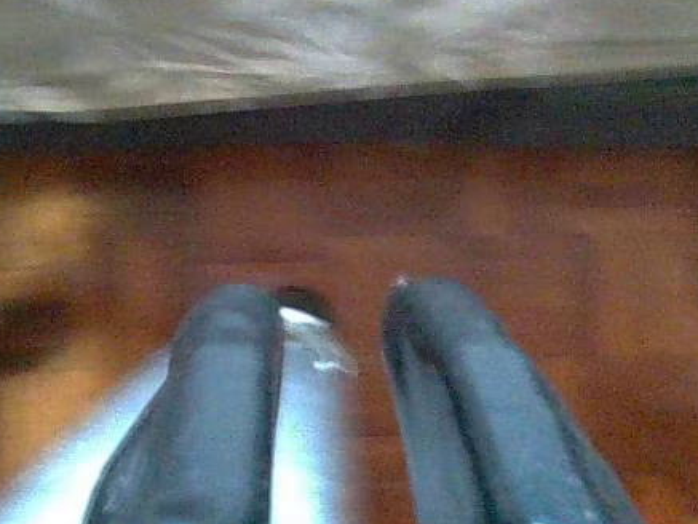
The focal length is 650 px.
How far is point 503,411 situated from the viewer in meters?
0.066

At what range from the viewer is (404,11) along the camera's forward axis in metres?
0.307

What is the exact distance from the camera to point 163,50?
31.2 cm

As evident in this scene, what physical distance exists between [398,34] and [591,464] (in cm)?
29.1

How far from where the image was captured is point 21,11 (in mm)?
269

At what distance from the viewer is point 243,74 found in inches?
13.42

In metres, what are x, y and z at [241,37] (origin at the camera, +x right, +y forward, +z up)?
(-0.053, 0.311, 0.110)

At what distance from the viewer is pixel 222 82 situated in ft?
1.138

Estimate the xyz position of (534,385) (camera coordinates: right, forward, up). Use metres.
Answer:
(0.020, 0.071, -0.013)

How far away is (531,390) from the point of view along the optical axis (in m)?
0.070

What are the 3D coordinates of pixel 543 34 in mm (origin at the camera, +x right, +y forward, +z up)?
(100, 336, 117)

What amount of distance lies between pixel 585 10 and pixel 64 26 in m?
0.247

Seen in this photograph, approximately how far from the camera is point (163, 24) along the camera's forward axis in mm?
292

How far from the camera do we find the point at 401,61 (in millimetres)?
347
